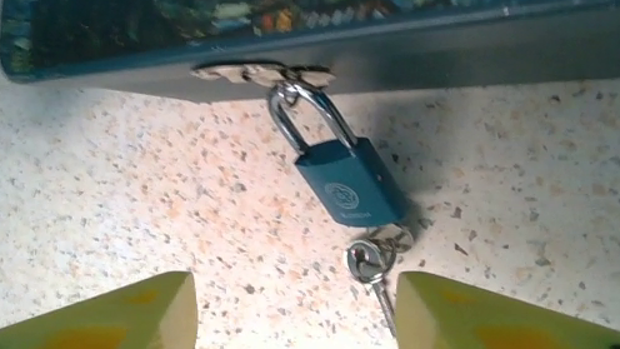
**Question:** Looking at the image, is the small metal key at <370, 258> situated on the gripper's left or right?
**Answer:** Right.

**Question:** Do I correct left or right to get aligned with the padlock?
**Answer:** Right.

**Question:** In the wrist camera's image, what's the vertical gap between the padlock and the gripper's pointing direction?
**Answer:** Up: 0.002 m.

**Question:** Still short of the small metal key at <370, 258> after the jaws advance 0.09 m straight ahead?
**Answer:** No.

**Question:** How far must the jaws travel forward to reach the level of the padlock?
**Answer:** 0.040 m.

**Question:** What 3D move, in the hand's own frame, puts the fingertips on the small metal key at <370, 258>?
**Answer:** Right: 0.024 m, down: 0.034 m, forward: 0.047 m.

